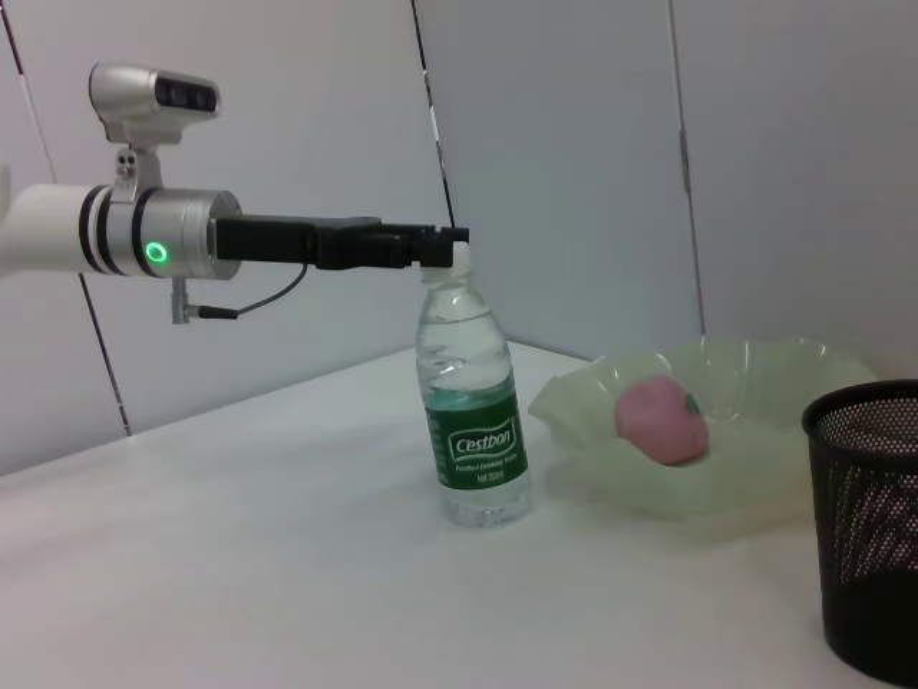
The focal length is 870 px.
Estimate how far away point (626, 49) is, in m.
0.683
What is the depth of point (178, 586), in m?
0.550
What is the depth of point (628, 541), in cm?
50.8
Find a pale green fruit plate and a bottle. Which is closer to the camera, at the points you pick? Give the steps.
Pale green fruit plate: pixel (750, 388), depth: about 64.1 cm
Bottle: pixel (464, 352), depth: about 52.1 cm
Depths: 52.1 < 64.1
Closer: bottle
